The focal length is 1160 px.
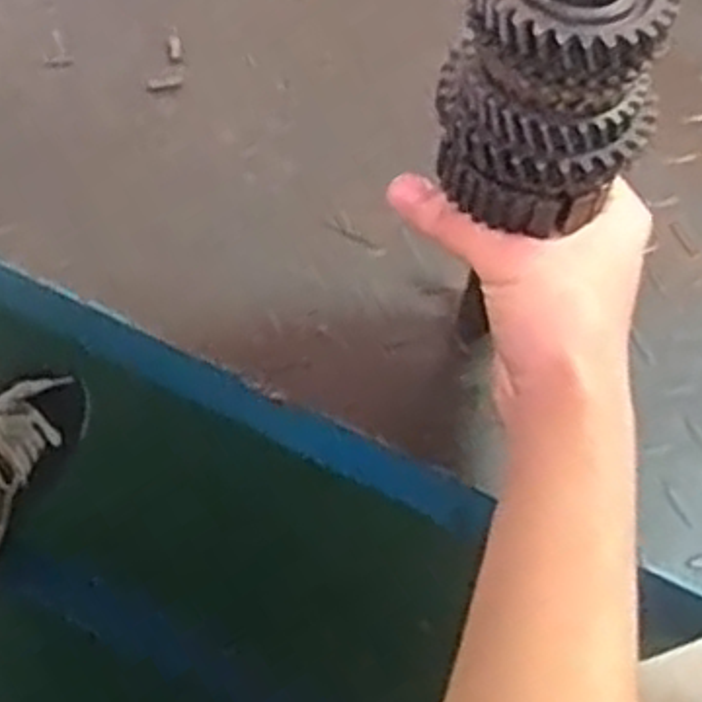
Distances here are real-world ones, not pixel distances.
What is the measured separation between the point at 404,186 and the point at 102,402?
585 mm

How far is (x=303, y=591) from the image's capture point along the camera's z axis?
3.020 feet

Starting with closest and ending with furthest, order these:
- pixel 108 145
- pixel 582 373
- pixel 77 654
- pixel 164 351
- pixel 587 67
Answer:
pixel 587 67 < pixel 582 373 < pixel 164 351 < pixel 108 145 < pixel 77 654

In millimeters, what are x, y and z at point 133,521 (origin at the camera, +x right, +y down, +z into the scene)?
(-182, 142, 961)

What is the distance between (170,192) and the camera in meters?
0.585

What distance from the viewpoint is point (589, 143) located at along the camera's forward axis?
412 millimetres

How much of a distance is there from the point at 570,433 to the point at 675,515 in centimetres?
11.2

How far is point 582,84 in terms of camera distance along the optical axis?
386 mm

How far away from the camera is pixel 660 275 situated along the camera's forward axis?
58.3 cm

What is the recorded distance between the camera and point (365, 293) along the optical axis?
55.0 cm

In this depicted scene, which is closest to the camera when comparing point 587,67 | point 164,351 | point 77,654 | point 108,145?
point 587,67

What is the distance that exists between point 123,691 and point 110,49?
51.2 cm

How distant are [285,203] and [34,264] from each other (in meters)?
0.129

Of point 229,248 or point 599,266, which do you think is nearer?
point 599,266

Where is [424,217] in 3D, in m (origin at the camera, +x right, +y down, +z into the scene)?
(0.028, -0.052, 0.456)

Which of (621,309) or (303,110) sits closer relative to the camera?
(621,309)

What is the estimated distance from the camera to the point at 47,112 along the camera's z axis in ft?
1.989

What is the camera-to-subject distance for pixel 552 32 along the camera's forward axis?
374 mm

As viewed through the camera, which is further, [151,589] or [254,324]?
[151,589]

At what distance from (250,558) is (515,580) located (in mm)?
560

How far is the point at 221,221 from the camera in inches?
22.73

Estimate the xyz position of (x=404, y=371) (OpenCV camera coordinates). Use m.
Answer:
(0.025, 0.010, 0.558)

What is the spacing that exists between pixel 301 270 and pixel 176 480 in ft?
1.482
